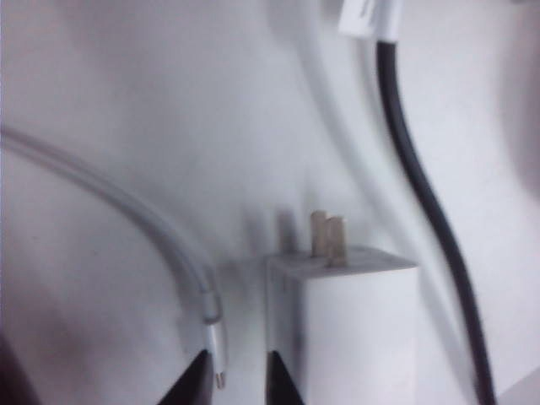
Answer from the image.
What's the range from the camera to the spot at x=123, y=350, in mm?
~123 mm
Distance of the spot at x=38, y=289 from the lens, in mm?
~113 mm
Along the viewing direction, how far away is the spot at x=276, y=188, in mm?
~134 mm
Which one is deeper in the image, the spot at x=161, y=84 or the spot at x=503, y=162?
the spot at x=503, y=162
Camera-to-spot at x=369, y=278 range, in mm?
~112 mm
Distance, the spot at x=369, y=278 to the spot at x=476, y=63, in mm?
~105 mm
